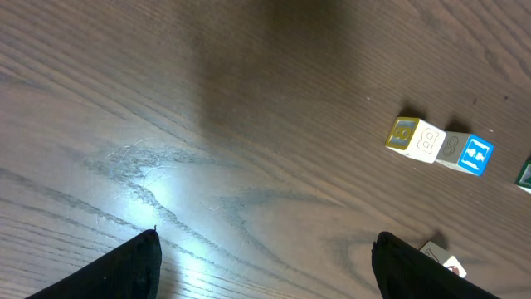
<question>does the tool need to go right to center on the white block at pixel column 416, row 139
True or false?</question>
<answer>true</answer>
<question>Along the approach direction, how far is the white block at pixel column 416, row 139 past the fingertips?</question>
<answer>0.133 m</answer>
